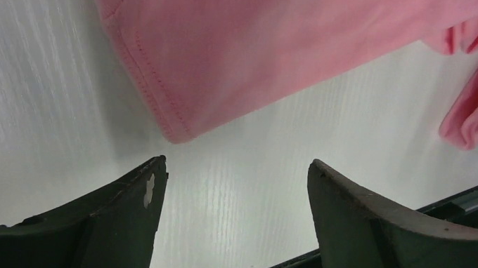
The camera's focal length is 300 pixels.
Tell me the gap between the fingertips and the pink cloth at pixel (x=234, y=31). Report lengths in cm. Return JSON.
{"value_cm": 6.5}

